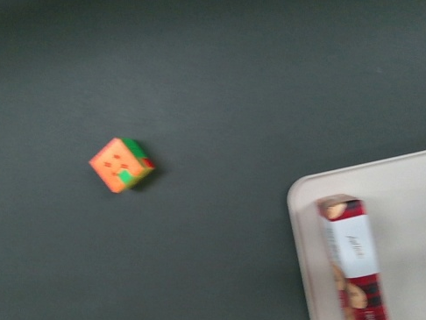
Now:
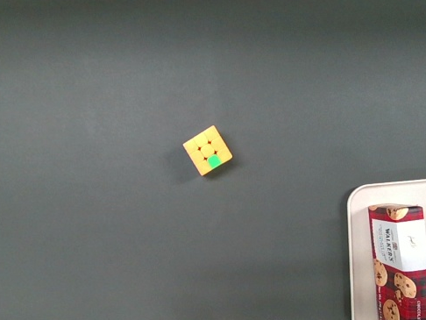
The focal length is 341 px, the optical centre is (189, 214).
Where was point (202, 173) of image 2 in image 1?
[114, 190]
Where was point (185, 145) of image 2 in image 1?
[91, 162]
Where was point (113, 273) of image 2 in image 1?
[61, 295]
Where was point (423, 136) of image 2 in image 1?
[371, 109]
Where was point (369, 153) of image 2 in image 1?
[307, 139]
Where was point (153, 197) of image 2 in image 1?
[84, 216]
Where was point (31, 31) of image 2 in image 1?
out of view
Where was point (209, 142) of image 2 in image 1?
[116, 156]
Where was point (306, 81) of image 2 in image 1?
[221, 67]
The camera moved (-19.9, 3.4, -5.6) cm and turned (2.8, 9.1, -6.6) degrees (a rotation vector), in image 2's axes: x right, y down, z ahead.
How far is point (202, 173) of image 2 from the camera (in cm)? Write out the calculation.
Match in image 1: (114, 190)
Lens distortion: small
Corrected for the turn = (114, 190) rotated by (-2.8, -9.1, 6.6) degrees = (58, 194)
Shift in x = 58 - 202 = -144 px
Pixels from centre = 58 - 189 = -131 px
Depth = (focal length * move right - pixels from centre * move ahead) / shift = (341 * (-19.9) - (-131) * (-5.6)) / (-144) = (-6785.9 - 733.6) / (-144) = -7519.5 / (-144) = 52.2 cm
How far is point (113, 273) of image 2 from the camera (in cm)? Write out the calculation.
Match in image 1: (61, 295)
Lens distortion: small
Corrected for the turn = (61, 295) rotated by (-2.8, -9.1, 6.6) degrees = (-18, 300)
Shift in x = -18 - 113 = -131 px
Pixels from centre = -18 - 189 = -207 px
Depth = (focal length * move right - pixels from centre * move ahead) / shift = (341 * (-19.9) - (-207) * (-5.6)) / (-131) = (-6785.9 - 1159.2) / (-131) = -7945.1 / (-131) = 60.6 cm
